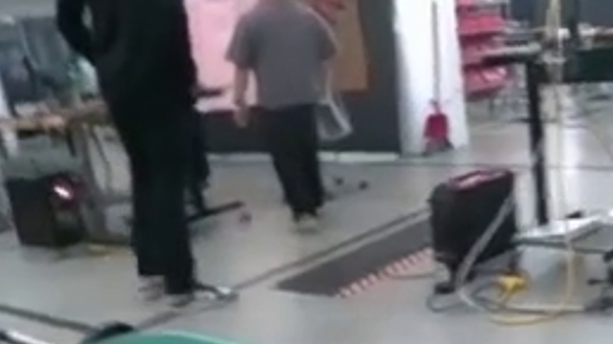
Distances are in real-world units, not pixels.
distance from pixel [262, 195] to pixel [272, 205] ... 0.7 feet.
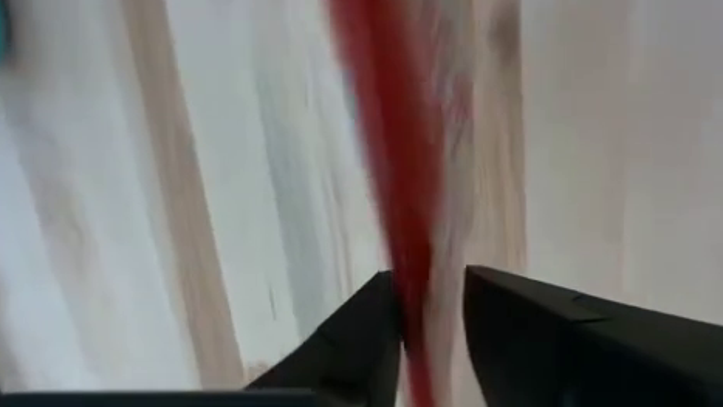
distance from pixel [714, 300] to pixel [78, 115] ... 1.1 feet.
